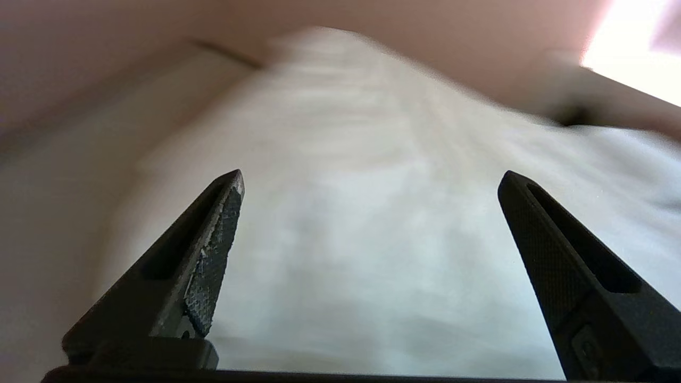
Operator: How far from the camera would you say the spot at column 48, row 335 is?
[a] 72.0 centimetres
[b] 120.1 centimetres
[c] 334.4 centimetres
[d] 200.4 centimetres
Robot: a
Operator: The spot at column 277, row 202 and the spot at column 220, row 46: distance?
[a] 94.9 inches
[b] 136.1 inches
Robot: a
